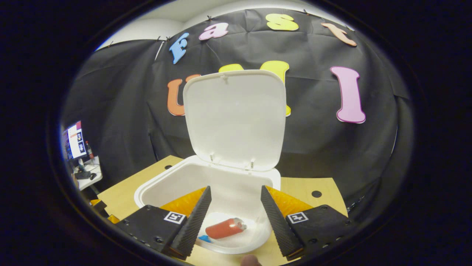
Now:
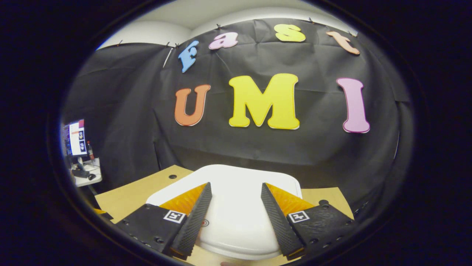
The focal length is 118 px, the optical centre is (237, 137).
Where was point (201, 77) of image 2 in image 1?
[191, 68]
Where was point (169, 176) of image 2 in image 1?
[165, 167]
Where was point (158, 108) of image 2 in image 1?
[151, 100]
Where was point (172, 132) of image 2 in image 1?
[165, 122]
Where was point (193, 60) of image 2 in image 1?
[183, 51]
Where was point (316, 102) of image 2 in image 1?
[308, 90]
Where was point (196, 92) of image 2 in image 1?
[187, 82]
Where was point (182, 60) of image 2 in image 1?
[173, 51]
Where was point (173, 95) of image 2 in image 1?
[166, 86]
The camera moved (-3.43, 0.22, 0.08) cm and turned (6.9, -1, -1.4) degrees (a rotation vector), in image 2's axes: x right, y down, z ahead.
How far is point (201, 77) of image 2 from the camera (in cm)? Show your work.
Same point in image 1: (191, 68)
Lens distortion: too large to triangulate
Depth ~ 66.4 cm
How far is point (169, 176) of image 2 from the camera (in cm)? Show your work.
Same point in image 1: (165, 167)
Lens distortion: too large to triangulate
Depth ~ 61.7 cm
